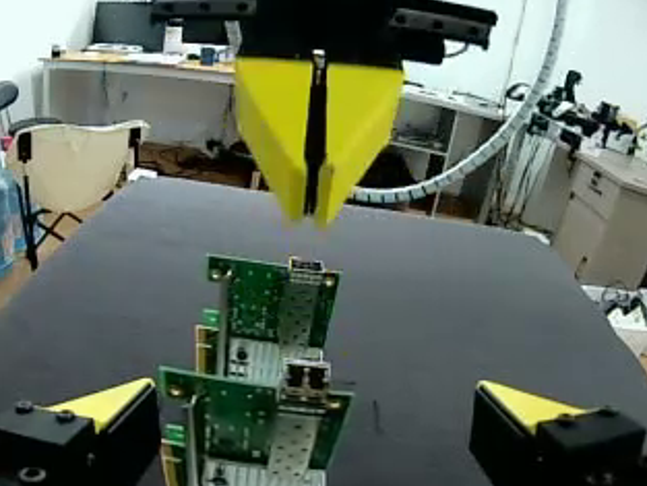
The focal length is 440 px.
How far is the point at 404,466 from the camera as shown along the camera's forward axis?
0.278m

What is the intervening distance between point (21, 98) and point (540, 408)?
2.942m

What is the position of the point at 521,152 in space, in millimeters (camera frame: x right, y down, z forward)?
(1249, -562, 2491)

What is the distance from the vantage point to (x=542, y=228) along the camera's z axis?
7.491 ft

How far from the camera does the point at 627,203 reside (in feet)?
5.144

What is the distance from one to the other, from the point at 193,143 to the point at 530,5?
2625 millimetres

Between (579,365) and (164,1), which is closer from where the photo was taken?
(164,1)

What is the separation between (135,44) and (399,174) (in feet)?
6.697

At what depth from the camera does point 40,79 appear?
2.244m

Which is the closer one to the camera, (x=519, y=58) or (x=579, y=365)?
(x=579, y=365)

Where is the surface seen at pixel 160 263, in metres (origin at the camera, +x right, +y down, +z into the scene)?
(-0.177, 0.023, 0.448)

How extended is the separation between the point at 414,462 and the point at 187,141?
3024 mm

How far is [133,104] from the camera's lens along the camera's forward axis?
2844mm

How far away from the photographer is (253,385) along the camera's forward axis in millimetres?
136

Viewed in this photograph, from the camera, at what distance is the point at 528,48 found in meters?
2.594

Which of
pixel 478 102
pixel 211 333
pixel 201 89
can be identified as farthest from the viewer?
pixel 201 89

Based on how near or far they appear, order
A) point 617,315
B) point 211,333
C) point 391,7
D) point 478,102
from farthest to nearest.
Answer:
point 478,102 → point 617,315 → point 211,333 → point 391,7

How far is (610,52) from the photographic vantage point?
8.063ft

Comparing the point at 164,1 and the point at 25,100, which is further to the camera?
the point at 25,100

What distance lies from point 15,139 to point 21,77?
153.6 centimetres

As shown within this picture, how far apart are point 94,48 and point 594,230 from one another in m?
3.208

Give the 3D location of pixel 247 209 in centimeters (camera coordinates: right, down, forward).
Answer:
(-10.7, -4.6, 60.0)

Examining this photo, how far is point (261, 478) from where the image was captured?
15.2 cm
